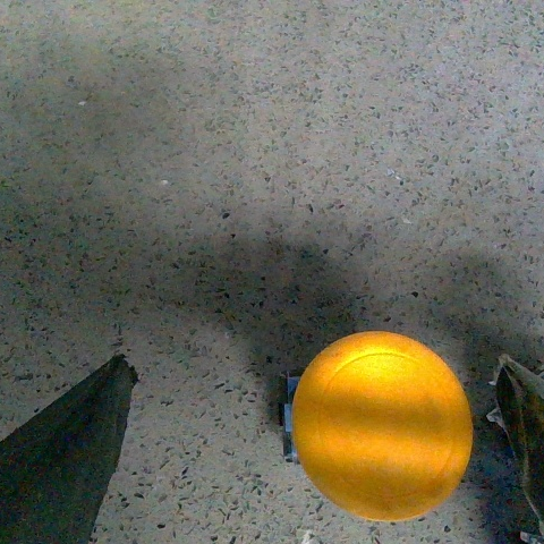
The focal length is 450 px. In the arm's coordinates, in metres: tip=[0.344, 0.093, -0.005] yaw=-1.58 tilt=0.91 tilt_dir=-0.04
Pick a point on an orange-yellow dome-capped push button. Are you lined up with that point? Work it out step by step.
Orange-yellow dome-capped push button: at (383, 425)
Spot straight below the gripper: (308, 373)
Offset right in the picture: about 0.012 m
Offset up in the picture: about -0.012 m
Picture right, in the arm's axes = (cos(yaw), sin(yaw)) = (cos(-1.58), sin(-1.58)) = (-0.009, -1.000)
Picture up, in the arm's axes = (-sin(yaw), cos(yaw)) = (1.000, -0.009)
Move = offset right * picture right + offset up * picture up = 0.012 * (-0.009, -1.000) + (-0.012) * (1.000, -0.009) = (-0.012, -0.012) m
Target = tip + move = (0.344, 0.093) + (-0.012, -0.012) = (0.332, 0.081) m
Length of the move = sqrt((-0.012)^2 + (-0.012)^2) = 0.017 m
Lined up (within 0.02 m)? 0.017 < 0.02, so yes
